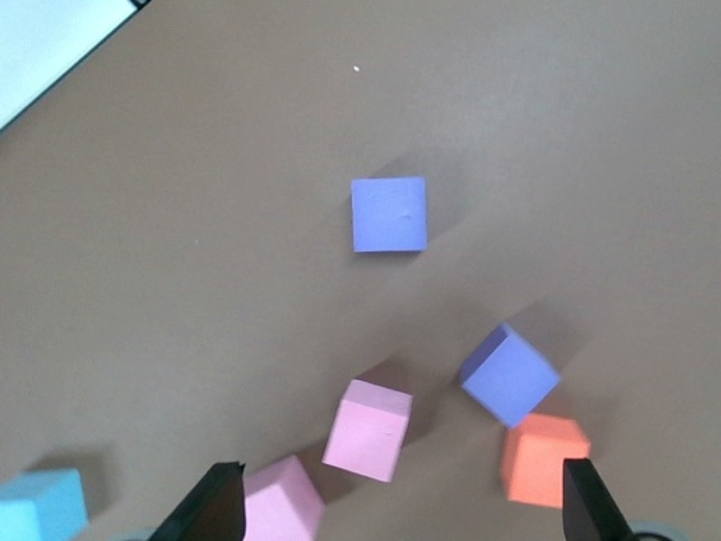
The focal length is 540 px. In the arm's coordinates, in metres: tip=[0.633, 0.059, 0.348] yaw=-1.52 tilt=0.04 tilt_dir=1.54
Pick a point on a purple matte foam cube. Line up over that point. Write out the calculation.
Purple matte foam cube: at (506, 373)
Going straight down, the gripper lands at: (439, 291)
Offset right in the image ≈ 0.058 m
Offset up in the image ≈ -0.063 m
Image right, in the arm's axes = (cos(yaw), sin(yaw)) = (cos(-1.52), sin(-1.52)) = (0.051, -0.999)
Image up, in the arm's axes = (-sin(yaw), cos(yaw)) = (0.999, 0.051)
Move = offset right × image right + offset up × image up = 0.058 × (0.051, -0.999) + (-0.063) × (0.999, 0.051) = (-0.060, -0.061) m
Target = tip + move = (0.633, 0.059) + (-0.060, -0.061) = (0.573, -0.002) m
Distance to move = √((-0.060)² + (-0.061)²) = 0.086 m
Lined up to begin with (within 0.02 m)? 0.086 ≥ 0.02, so no
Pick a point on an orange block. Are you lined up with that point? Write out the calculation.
Orange block: at (540, 442)
Going straight down, the gripper lands at: (439, 291)
Offset right in the image ≈ 0.088 m
Offset up in the image ≈ -0.125 m
Image right, in the arm's axes = (cos(yaw), sin(yaw)) = (cos(-1.52), sin(-1.52)) = (0.051, -0.999)
Image up, in the arm's axes = (-sin(yaw), cos(yaw)) = (0.999, 0.051)
Move = offset right × image right + offset up × image up = 0.088 × (0.051, -0.999) + (-0.125) × (0.999, 0.051) = (-0.120, -0.094) m
Target = tip + move = (0.633, 0.059) + (-0.120, -0.094) = (0.513, -0.035) m
Distance to move = √((-0.120)² + (-0.094)²) = 0.152 m
Lined up (within 0.02 m)? 0.152 ≥ 0.02, so no
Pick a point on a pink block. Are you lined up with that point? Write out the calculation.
Pink block: at (366, 439)
Going straight down, the gripper lands at: (439, 291)
Offset right in the image ≈ -0.063 m
Offset up in the image ≈ -0.121 m
Image right, in the arm's axes = (cos(yaw), sin(yaw)) = (cos(-1.52), sin(-1.52)) = (0.051, -0.999)
Image up, in the arm's axes = (-sin(yaw), cos(yaw)) = (0.999, 0.051)
Move = offset right × image right + offset up × image up = -0.063 × (0.051, -0.999) + (-0.121) × (0.999, 0.051) = (-0.124, 0.057) m
Target = tip + move = (0.633, 0.059) + (-0.124, 0.057) = (0.509, 0.116) m
Distance to move = √((-0.124)² + 0.057²) = 0.136 m
Lined up (within 0.02 m)? 0.136 ≥ 0.02, so no
